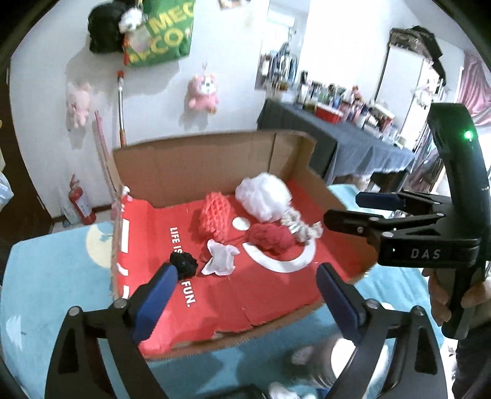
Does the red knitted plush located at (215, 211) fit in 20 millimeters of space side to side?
no
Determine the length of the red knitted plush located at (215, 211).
72 millimeters
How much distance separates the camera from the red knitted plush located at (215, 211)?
284 millimeters
